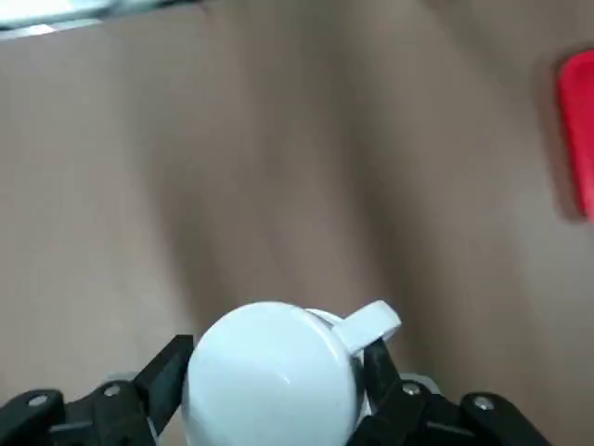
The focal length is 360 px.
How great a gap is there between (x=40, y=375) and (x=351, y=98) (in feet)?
1.632

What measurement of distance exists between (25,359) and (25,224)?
151 mm

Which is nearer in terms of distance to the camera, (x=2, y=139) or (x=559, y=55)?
(x=2, y=139)

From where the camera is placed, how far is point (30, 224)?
396 mm

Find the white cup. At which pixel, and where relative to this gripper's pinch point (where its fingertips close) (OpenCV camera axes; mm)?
[268, 381], offset (-2, 1, -36)

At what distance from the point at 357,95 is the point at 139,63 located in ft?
0.881

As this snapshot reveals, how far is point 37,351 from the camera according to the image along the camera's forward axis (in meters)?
0.402

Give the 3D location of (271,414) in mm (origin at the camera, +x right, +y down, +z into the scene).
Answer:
(-9, 61, 118)

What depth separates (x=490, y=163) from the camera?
520 millimetres

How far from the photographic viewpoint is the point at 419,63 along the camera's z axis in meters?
0.489

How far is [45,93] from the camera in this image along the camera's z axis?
39.4 centimetres

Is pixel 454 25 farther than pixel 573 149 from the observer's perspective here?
No

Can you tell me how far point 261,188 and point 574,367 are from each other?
0.571 meters

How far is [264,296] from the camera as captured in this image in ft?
1.495

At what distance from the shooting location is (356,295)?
483mm

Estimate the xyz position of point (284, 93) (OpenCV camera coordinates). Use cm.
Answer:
(-1.8, -16.9, 45.1)

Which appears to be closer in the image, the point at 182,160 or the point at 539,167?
the point at 182,160

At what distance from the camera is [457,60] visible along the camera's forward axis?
0.501 metres
